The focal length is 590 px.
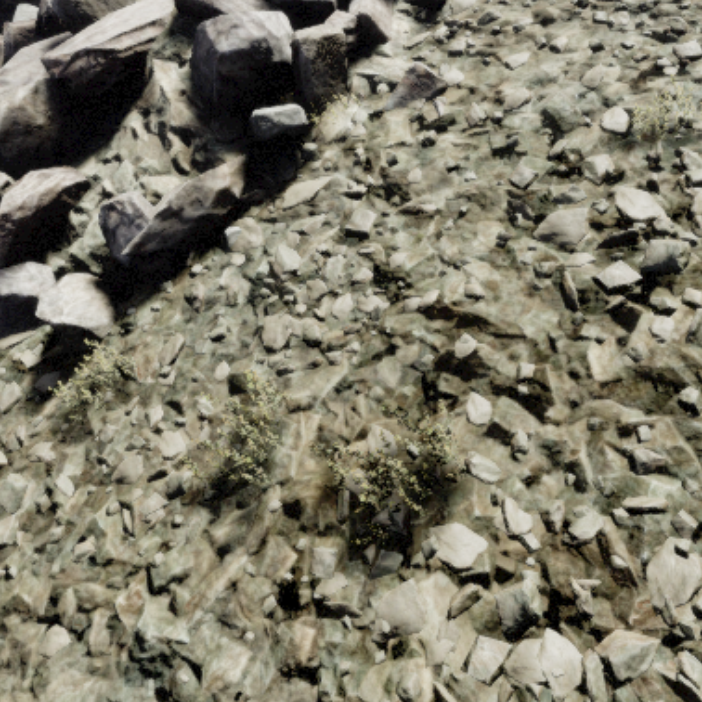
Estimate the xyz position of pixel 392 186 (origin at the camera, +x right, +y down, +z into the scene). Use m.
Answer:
(0.24, -0.89, 3.12)

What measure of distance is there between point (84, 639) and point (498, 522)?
1694 mm

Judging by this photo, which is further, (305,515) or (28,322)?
(28,322)

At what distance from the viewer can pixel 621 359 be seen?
2.17 m

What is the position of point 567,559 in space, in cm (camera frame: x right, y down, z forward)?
(72, 68, 195)

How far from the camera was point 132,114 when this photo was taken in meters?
3.84

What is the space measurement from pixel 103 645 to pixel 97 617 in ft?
0.38

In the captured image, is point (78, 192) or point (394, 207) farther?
point (78, 192)

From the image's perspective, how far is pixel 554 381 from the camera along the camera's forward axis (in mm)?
2242

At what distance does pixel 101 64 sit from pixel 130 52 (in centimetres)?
20

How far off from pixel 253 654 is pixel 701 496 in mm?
1632

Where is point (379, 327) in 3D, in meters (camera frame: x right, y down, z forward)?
(0.14, -0.11, 2.70)

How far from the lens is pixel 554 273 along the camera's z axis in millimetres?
2465

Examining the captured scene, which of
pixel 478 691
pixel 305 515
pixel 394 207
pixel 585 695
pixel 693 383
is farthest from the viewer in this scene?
pixel 394 207

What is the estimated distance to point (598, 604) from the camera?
1.85 metres

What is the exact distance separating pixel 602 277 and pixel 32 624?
2.72 metres

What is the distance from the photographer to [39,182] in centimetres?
357

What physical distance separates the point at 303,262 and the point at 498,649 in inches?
77.5

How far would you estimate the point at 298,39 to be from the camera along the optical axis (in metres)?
3.33

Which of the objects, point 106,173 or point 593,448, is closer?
point 593,448

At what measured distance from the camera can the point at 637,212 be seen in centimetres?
241

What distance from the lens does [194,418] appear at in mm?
2876

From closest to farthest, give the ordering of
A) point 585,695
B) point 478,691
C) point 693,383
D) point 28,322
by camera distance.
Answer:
point 585,695
point 478,691
point 693,383
point 28,322
